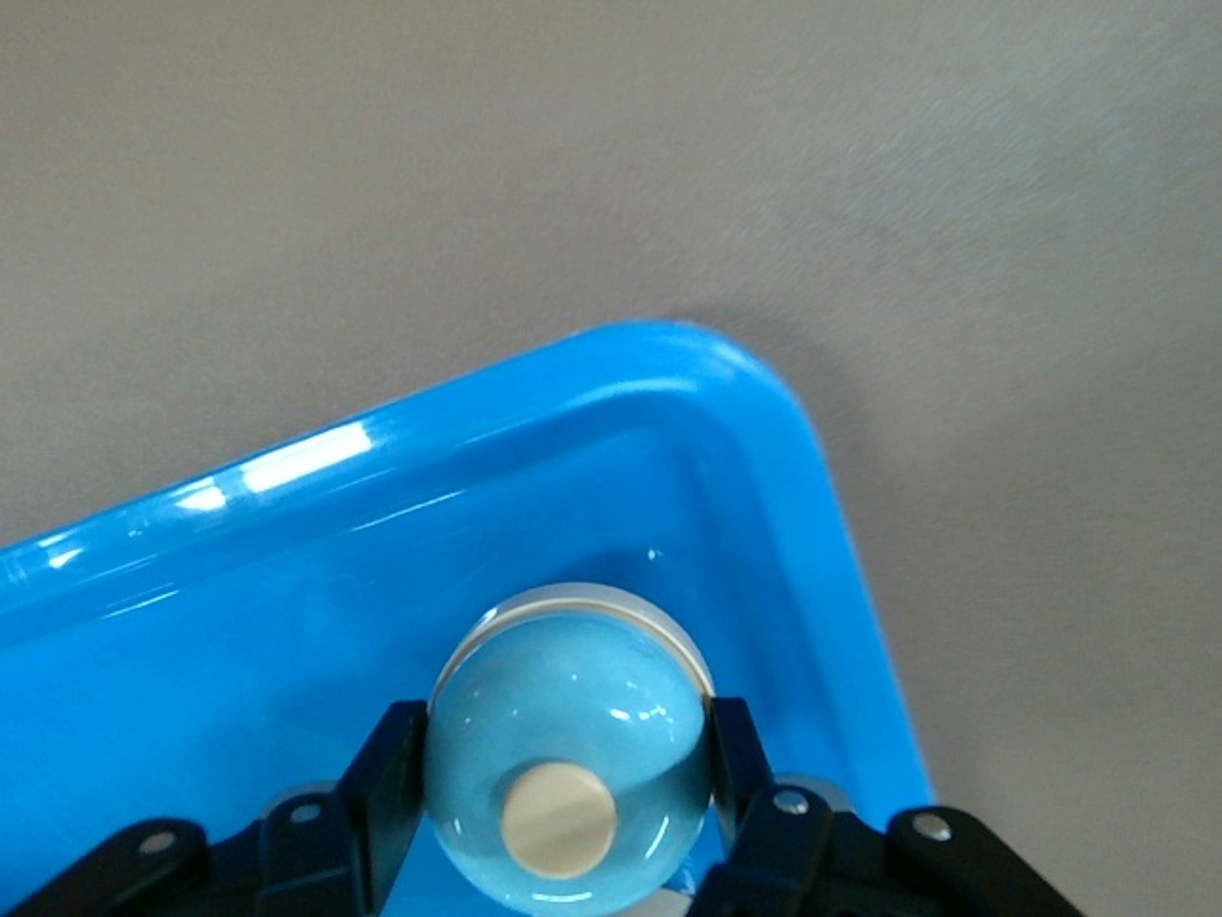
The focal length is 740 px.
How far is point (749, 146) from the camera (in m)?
0.170
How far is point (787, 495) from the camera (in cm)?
14.9
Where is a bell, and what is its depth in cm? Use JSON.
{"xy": [558, 747], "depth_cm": 12.9}
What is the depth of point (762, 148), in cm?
17.0
